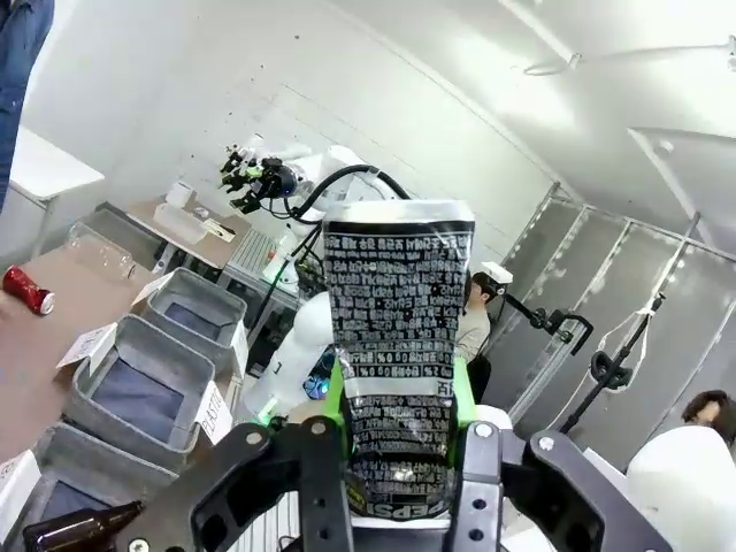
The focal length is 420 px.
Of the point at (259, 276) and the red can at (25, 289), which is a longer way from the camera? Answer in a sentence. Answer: Of the point at (259, 276) and the red can at (25, 289), the camera is farther from the point at (259, 276).
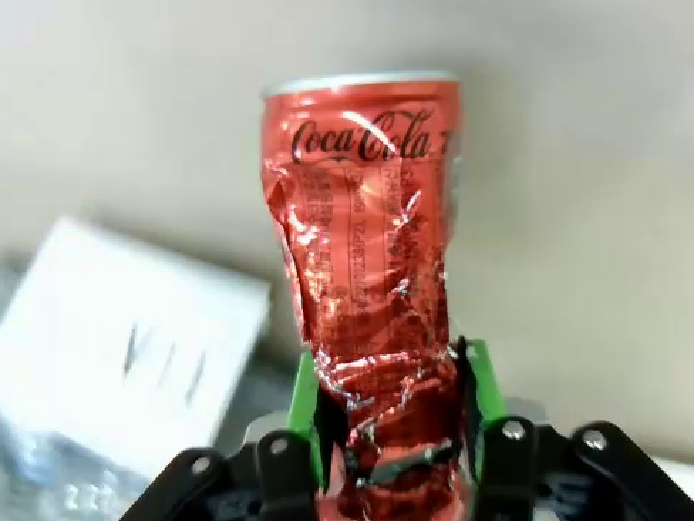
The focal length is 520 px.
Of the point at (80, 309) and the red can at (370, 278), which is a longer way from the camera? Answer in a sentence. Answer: Of the point at (80, 309) and the red can at (370, 278), the camera is farther from the point at (80, 309).
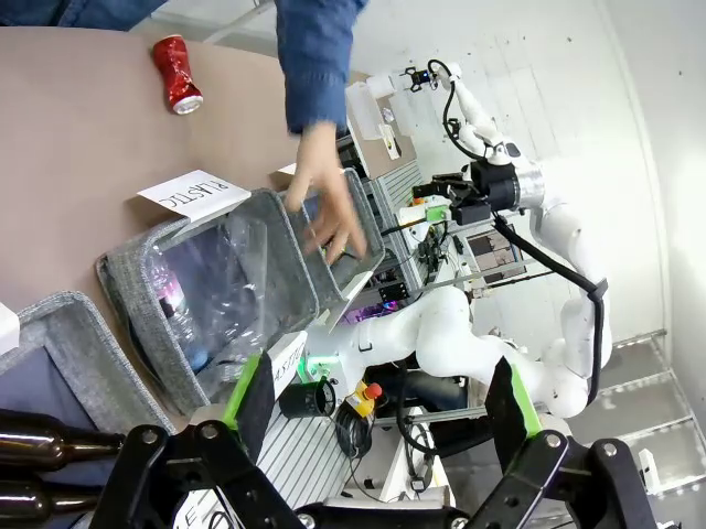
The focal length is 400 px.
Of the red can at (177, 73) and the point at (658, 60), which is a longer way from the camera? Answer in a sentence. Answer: Of the red can at (177, 73) and the point at (658, 60), the camera is farther from the point at (658, 60).
